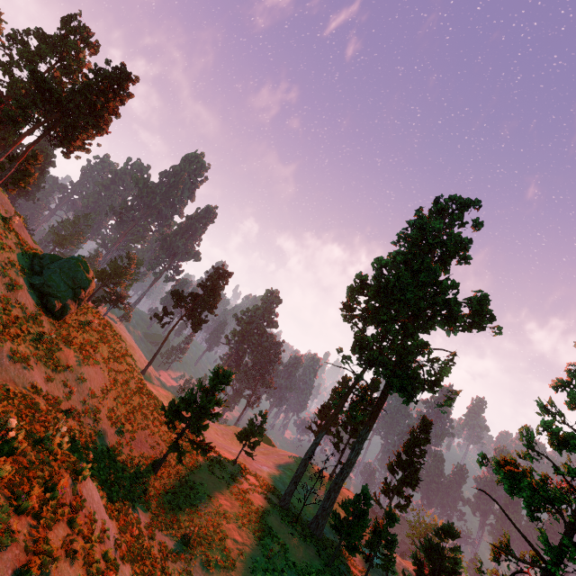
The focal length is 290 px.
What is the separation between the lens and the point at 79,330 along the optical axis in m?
20.5

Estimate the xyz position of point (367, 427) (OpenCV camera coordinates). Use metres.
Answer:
(8.18, 14.29, 29.59)

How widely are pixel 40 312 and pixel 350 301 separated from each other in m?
26.3

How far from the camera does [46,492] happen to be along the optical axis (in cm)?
777

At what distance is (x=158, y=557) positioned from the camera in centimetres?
1433

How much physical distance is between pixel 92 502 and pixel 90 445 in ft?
23.1

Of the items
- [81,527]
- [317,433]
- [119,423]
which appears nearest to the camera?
[81,527]

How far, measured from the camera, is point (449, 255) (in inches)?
1430

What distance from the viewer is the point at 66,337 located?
18516mm

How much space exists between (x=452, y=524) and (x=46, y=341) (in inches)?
1417

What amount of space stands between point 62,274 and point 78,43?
172 feet

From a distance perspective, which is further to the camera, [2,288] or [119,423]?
[119,423]

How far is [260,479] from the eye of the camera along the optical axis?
104ft

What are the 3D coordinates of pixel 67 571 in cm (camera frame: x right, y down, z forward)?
(-521, 670, 682)

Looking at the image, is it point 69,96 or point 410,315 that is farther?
point 69,96

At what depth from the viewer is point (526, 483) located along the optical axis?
1418 centimetres

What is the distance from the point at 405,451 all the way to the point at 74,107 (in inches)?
2521

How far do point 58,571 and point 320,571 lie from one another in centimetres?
2130

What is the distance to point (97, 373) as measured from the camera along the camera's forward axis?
20094 millimetres

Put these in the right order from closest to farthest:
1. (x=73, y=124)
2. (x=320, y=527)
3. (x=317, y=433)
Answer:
1. (x=320, y=527)
2. (x=73, y=124)
3. (x=317, y=433)

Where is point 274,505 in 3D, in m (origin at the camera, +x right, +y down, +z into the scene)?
(-1.18, 19.62, 26.00)

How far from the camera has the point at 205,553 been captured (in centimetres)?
1727

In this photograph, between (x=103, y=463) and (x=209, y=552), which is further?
(x=209, y=552)
